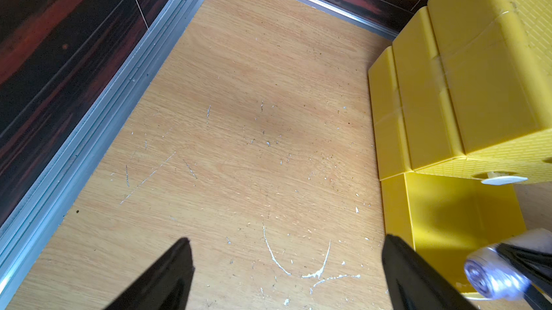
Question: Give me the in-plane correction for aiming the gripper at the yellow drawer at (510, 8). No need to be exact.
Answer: About 21 cm right and 8 cm up.

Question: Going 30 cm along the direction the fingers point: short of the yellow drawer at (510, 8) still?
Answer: No.

